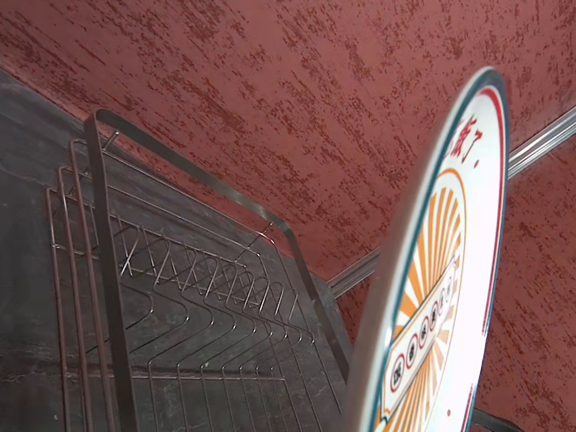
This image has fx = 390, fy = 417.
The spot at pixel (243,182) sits 69.7 cm from the camera.
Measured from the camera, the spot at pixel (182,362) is 41.9 cm away.
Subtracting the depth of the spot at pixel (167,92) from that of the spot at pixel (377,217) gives 30.4 cm.
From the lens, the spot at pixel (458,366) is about 19.3 cm away.
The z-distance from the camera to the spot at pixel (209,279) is 55.1 cm.
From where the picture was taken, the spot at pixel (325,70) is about 58.7 cm away.
